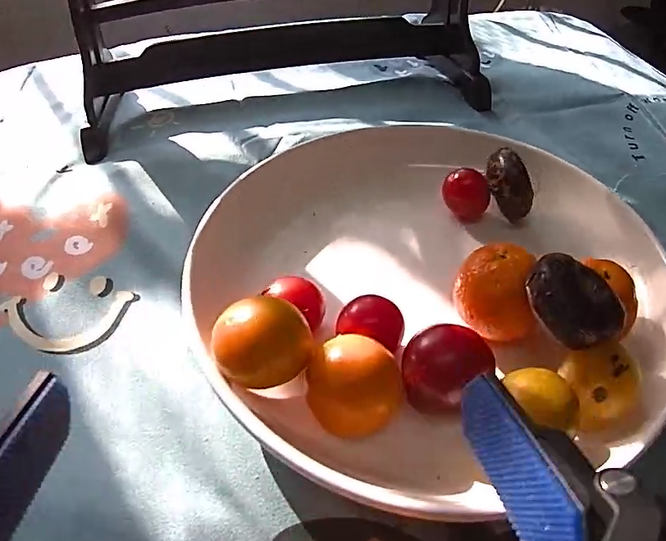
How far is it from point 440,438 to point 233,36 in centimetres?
37.1

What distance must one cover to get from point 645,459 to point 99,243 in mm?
324

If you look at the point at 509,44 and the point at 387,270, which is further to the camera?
the point at 509,44

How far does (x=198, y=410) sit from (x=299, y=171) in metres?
0.160

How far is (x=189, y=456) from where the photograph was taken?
0.640 ft

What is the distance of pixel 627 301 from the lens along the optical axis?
0.211 meters

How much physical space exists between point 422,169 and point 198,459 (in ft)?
0.743

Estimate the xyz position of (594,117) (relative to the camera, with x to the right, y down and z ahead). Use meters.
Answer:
(0.244, -0.133, 0.403)

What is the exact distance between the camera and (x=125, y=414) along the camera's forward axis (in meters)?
0.208

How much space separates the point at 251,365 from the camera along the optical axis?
182 mm

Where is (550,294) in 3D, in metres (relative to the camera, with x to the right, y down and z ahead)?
(0.086, 0.010, 0.185)

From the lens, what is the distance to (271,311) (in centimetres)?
18.7

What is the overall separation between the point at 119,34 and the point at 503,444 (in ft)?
3.460

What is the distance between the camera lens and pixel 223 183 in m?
0.330

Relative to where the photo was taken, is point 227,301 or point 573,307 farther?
point 227,301

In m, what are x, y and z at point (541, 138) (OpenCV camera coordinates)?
(0.176, -0.105, 0.383)

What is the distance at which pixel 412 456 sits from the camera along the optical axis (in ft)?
0.627

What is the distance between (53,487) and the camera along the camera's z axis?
177 mm

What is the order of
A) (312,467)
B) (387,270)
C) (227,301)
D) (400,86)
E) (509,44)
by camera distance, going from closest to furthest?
(312,467)
(227,301)
(387,270)
(400,86)
(509,44)

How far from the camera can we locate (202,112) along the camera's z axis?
0.408 meters

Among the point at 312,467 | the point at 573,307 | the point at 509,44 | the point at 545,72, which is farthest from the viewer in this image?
the point at 509,44

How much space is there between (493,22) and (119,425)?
630mm

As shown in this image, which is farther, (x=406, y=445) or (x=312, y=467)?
(x=406, y=445)
